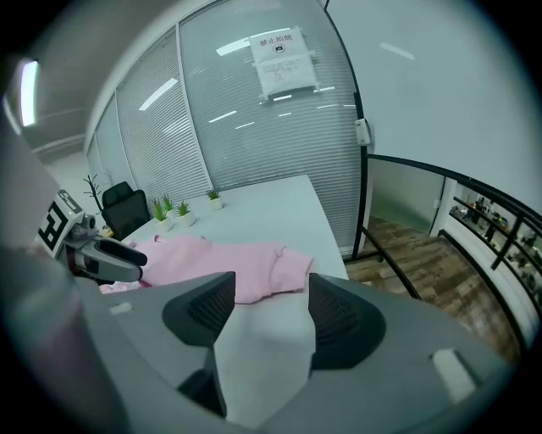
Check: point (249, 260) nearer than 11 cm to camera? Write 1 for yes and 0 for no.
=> 0
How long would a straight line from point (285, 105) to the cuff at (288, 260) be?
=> Straight line: 81.6 cm.
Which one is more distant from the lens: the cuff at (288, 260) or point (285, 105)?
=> I'd go with point (285, 105).
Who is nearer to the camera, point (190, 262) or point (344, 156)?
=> That's point (190, 262).
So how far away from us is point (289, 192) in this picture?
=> The depth is 47.7 cm.
